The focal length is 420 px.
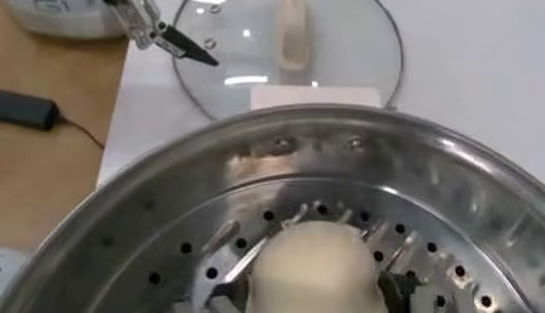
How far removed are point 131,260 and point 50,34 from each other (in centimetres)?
153.5

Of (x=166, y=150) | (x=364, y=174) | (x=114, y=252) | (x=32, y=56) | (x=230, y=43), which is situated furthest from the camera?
(x=32, y=56)

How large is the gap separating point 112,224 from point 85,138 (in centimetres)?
124.8

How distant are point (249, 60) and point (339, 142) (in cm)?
28.5

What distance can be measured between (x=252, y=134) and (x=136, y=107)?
0.928 feet

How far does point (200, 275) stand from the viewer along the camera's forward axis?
0.242m

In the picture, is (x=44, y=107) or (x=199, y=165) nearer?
(x=199, y=165)

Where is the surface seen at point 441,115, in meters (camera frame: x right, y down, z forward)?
(0.190, -0.045, 0.466)

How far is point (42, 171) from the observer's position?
1.275 meters

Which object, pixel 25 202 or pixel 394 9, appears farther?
pixel 25 202

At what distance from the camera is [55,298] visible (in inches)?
7.41

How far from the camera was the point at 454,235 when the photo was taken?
0.813ft

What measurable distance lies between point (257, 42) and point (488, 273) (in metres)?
0.368

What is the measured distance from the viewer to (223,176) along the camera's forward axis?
0.244 meters

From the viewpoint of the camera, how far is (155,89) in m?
0.477

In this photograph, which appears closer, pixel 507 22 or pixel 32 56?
pixel 507 22

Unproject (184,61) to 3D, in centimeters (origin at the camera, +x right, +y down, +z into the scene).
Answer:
(-9.9, -10.7, 49.2)

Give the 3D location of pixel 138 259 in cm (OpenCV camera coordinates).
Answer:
(-7.6, 5.9, 24.1)

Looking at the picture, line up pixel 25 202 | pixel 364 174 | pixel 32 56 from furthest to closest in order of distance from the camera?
pixel 32 56, pixel 25 202, pixel 364 174

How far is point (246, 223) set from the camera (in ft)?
0.846

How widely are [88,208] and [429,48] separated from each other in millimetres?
454

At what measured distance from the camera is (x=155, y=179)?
7.98 inches

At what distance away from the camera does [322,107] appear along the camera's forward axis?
221 mm
